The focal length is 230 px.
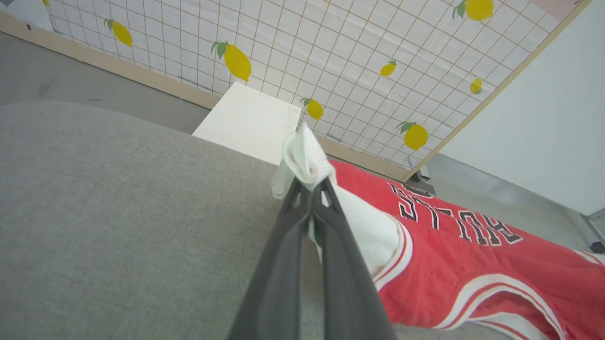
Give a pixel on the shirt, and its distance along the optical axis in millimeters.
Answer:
(449, 264), 194 millimeters

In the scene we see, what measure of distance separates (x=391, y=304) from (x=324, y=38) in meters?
0.57

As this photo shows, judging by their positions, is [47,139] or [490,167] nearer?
[47,139]

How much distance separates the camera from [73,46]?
2.170 feet

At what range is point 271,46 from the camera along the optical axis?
1.953ft

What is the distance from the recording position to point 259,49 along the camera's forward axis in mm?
607

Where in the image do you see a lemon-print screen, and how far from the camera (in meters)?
(331, 42), 0.572 meters

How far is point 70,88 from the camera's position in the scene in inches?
24.87

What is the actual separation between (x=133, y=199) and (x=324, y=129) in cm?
63.4

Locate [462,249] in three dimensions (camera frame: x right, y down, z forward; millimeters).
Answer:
(151, 85, 212)

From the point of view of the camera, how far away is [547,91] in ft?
2.45

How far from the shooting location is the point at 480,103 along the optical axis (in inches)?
24.63

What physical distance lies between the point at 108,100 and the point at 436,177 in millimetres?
1214

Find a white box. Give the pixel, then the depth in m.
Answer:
(246,122), 0.587 m

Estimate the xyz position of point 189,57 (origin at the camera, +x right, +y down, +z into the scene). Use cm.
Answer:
(-32.0, -29.3, 64.5)

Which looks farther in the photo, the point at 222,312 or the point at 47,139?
the point at 47,139

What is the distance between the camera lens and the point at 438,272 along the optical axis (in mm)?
182

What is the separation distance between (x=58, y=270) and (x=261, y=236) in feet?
0.40

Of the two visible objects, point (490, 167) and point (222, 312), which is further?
point (490, 167)

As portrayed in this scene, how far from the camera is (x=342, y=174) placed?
262 millimetres
